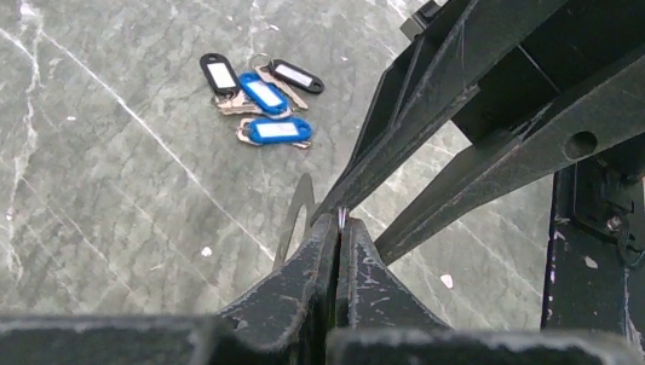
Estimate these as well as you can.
Distance of the spot at pixel (600, 183) from the lens? Answer in a sentence.

The spot at pixel (600, 183) lies at roughly 43.6 centimeters from the camera.

Depth ordering question: the spot at pixel (172, 358) in front of the spot at pixel (588, 301) relative to the camera? Answer yes or no.

Yes

distance camera the spot at pixel (53, 242)
Answer in a sentence.

The spot at pixel (53, 242) appears at a camera distance of 30.5 centimeters.

Find the distance between the spot at pixel (443, 47) and the camera. Answer in a sentence.

The spot at pixel (443, 47) has a depth from the camera of 15.1 centimeters.

Measure the spot at pixel (172, 358) to the spot at pixel (600, 183), straight line. Answer in a sentence.

Measured in 3D, the distance from the spot at pixel (172, 358) to the spot at pixel (600, 183) is 47.4 centimeters.

